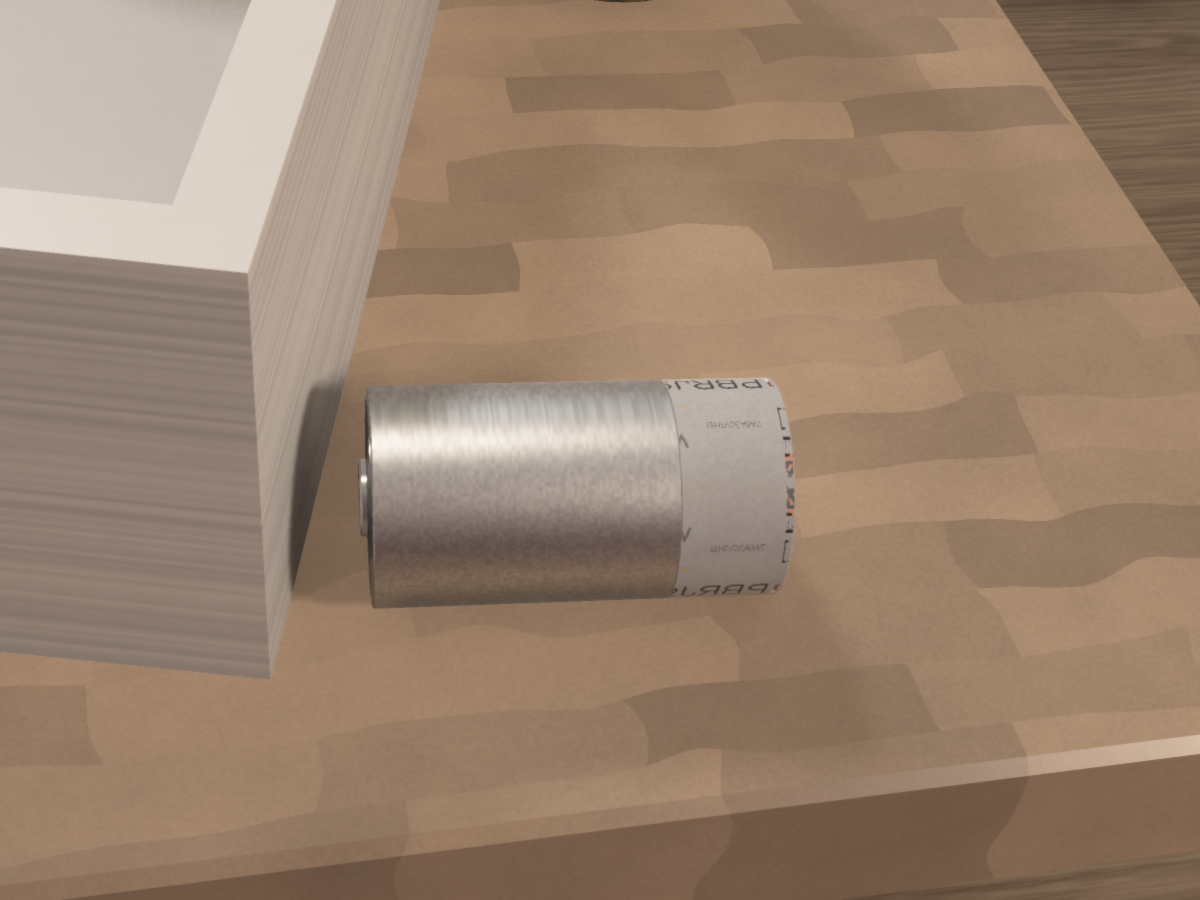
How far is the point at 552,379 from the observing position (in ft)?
1.112

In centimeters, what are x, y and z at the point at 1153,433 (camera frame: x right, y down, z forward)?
(9.6, -0.3, 34.1)

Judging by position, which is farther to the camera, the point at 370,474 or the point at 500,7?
the point at 500,7

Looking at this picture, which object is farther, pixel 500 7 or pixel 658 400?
pixel 500 7

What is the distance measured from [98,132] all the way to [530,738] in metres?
0.163

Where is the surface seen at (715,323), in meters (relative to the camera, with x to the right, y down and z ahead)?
(0.021, -0.023, 0.354)

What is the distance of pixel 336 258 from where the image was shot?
0.309 metres

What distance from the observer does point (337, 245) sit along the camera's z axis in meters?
0.308

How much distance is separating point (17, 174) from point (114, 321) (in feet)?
0.449

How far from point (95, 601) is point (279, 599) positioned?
26mm

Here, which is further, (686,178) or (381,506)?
(686,178)

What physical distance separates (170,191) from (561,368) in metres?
0.084

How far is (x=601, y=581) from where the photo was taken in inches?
11.26

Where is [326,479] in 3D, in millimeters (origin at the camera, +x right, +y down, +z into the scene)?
(-44, 5, 317)

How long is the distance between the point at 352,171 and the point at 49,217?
0.083m

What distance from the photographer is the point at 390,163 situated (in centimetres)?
36.7

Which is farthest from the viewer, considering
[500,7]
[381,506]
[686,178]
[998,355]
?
[500,7]

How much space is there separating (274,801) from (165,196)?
13.7 cm

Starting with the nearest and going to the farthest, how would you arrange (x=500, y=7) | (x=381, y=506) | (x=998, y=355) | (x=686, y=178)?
(x=381, y=506), (x=998, y=355), (x=686, y=178), (x=500, y=7)

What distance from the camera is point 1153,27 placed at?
1772 mm

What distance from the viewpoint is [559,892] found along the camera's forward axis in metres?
0.282

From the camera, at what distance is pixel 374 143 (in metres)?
0.341

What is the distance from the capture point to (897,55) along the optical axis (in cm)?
42.5
